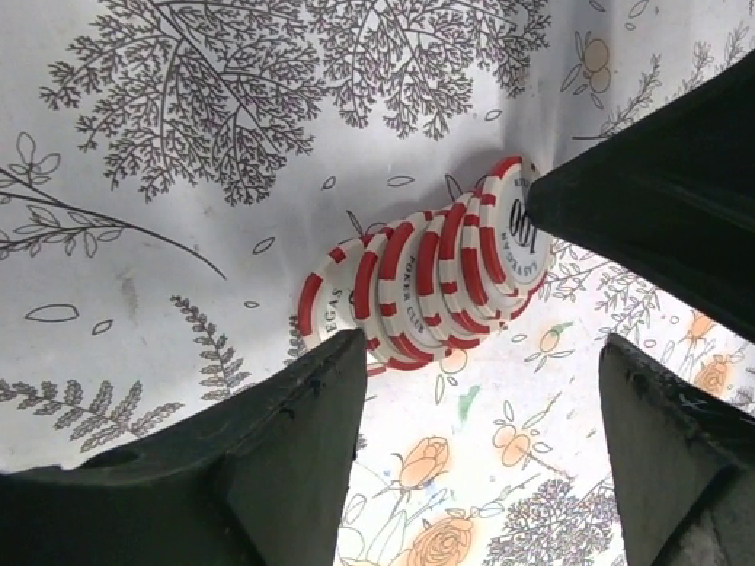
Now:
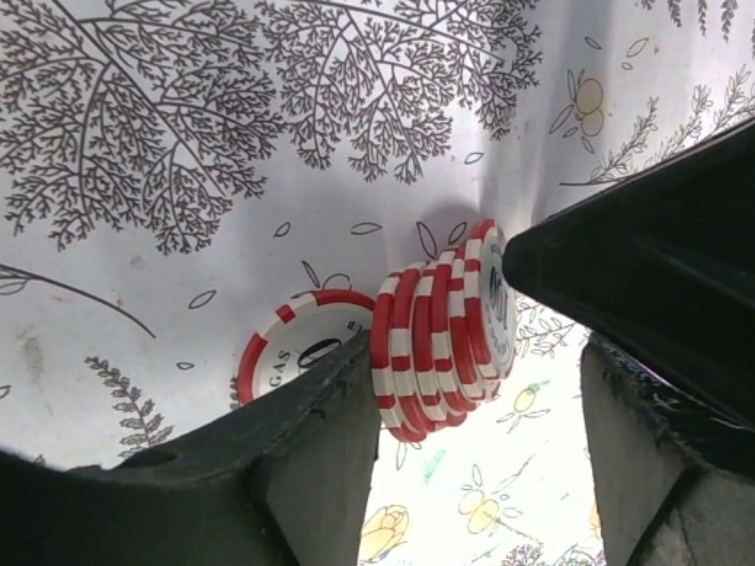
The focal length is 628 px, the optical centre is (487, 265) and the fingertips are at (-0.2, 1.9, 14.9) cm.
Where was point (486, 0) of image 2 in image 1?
out of view
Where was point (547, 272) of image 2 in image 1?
[566, 211]
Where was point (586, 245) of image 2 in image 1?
[601, 182]
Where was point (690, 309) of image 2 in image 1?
[691, 234]
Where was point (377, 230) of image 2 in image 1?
[410, 182]
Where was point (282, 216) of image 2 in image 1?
[329, 170]
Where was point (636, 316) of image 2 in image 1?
[647, 243]
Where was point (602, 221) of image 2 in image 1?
[614, 160]
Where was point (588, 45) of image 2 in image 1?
[593, 8]
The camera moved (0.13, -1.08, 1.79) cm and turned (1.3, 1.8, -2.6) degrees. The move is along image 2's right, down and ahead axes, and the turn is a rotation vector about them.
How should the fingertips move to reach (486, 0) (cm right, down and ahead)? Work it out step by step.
Match in image 1: out of view, so can't triangulate
Depth by eye: about 14.5 cm
Right of the camera = (x - centre x) * depth / focal length = (486 - 487) * 14.5 / 628 = 0.0 cm
Down from the camera = (y - centre y) * depth / focal length = (0 - 265) * 14.5 / 628 = -6.1 cm
From the fingertips = (right, down, depth) - fingertips = (0.0, -6.1, 14.5) - (-0.2, 1.9, 14.9) = (0.2, -8.0, -0.4) cm
Between the fingers? no
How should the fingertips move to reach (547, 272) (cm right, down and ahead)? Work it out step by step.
Match in image 1: (566, 211)
Lens distortion: small
Without the rotation = (566, 211) rotated by (-1.3, -1.8, 2.6) degrees = (548, 229)
Disparity in y = 229 - 272 = -43 px
Pixels from centre = 229 - 265 = -36 px
Depth = (focal length * move down - pixels from centre * move ahead) / disparity = (628 * (-1.08) - (-36) * 1.79) / (-43) = (-678.24 - (-64.44)) / (-43) = -613.8 / (-43) = 14.3 cm
Right of the camera = (x - centre x) * depth / focal length = (547 - 487) * 14.3 / 628 = 1.4 cm
Down from the camera = (y - centre y) * depth / focal length = (272 - 265) * 14.3 / 628 = 0.2 cm
From the fingertips = (right, down, depth) - fingertips = (1.4, 0.2, 14.3) - (-0.2, 1.9, 14.9) = (1.6, -1.7, -0.6) cm
Between the fingers? maybe
